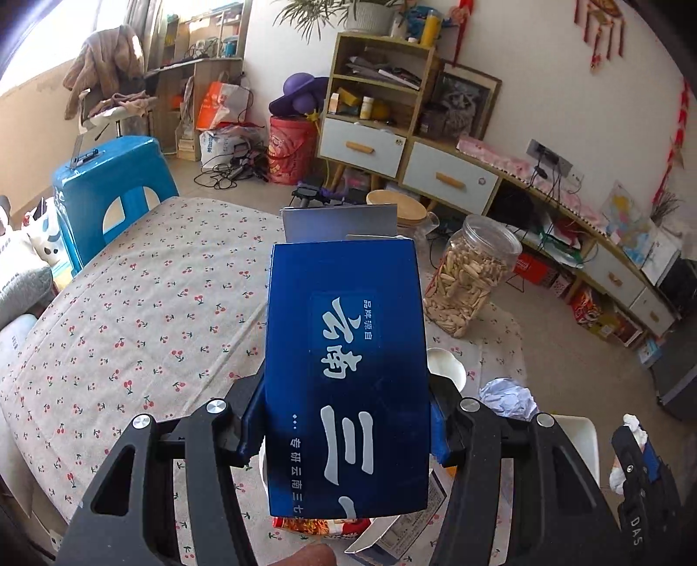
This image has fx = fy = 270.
> I'd like to know which is nearer the camera: the dark blue carton at (346, 374) or the table at (130, 304).
The dark blue carton.
> Which one's further back, the spot at pixel (201, 370) or the spot at pixel (280, 404)?
The farther one is the spot at pixel (201, 370).
> Which of the spot at pixel (193, 310) and the spot at pixel (263, 177) is at the greater distance from the camera?
The spot at pixel (263, 177) is the farther one.
